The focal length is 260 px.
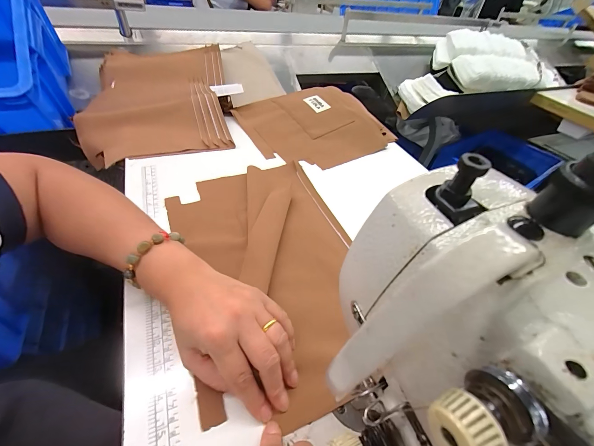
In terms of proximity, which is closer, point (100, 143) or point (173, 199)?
point (173, 199)

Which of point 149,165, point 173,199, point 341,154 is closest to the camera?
point 173,199

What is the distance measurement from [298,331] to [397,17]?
47.73 inches

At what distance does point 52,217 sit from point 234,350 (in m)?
0.236

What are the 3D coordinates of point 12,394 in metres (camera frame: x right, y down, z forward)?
(-0.330, 0.199, 0.307)

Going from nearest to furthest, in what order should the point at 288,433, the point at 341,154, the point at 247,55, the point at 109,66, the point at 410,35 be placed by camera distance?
1. the point at 288,433
2. the point at 341,154
3. the point at 109,66
4. the point at 247,55
5. the point at 410,35

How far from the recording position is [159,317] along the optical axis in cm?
28.1

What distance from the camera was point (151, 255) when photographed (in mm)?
267

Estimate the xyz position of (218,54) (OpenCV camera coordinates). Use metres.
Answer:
(-0.222, -0.477, 0.747)

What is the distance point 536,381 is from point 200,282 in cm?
24.7

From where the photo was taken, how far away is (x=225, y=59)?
2.625ft

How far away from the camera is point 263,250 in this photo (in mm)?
349

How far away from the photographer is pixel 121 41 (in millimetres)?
726

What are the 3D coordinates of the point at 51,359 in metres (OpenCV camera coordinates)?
(-0.359, 0.199, 0.385)

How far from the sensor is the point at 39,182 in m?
0.273

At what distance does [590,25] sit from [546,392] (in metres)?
2.283

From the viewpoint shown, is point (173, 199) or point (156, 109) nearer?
point (173, 199)

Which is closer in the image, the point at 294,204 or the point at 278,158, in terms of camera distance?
the point at 294,204

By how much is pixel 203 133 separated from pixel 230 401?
0.459 metres

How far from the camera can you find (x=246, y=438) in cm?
22.1

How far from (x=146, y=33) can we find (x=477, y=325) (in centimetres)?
98.7

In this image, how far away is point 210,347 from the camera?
0.213m

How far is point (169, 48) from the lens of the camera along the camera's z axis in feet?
2.577
